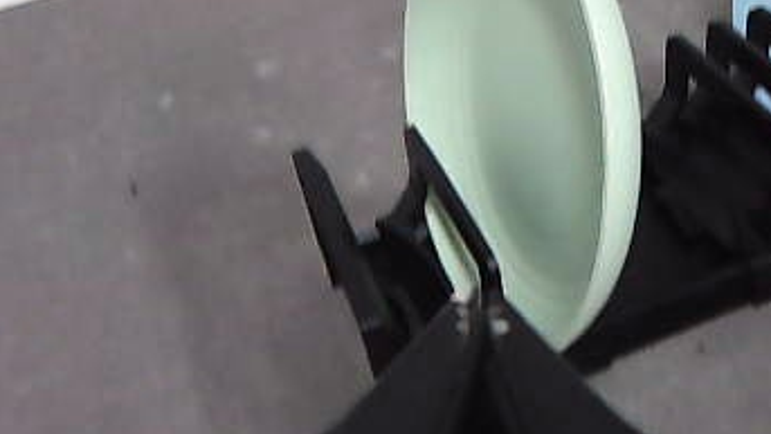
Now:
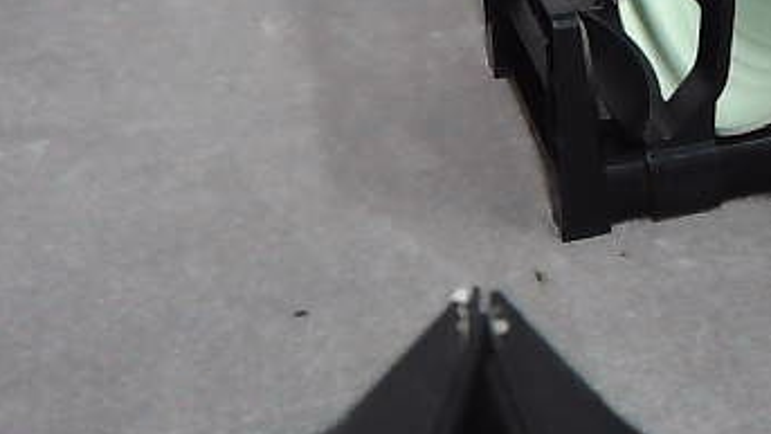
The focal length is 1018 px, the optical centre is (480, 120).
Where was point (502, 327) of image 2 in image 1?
on the gripper
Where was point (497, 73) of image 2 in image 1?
[334, 283]
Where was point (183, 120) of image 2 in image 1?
[69, 372]
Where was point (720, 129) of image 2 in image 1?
hidden
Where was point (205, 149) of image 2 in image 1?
[94, 403]
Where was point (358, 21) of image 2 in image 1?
[210, 235]
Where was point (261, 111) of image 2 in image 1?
[137, 352]
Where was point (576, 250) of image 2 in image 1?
out of view
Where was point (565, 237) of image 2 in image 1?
out of view
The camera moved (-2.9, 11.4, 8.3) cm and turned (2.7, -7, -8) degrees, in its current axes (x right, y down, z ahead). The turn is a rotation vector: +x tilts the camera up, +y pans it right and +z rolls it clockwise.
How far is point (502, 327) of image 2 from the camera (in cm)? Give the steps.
In image 1: it moves with the camera, so can't triangulate
Estimated depth: about 11.7 cm
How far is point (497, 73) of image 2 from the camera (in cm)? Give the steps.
In image 1: (334, 283)
Lens distortion: small
With the camera's turn undone = (334, 283) rotated by (-2.7, 7, 8) degrees = (434, 317)
Disparity in y = 317 - 73 = 244 px
Pixels from centre = 317 - 120 = 197 px
Depth = (focal length * move down - pixels from centre * move ahead) / disparity = (1018 * 11.4 - 197 * 8.3) / 244 = (11605.2 - 1635.1) / 244 = 9970.1 / 244 = 40.9 cm
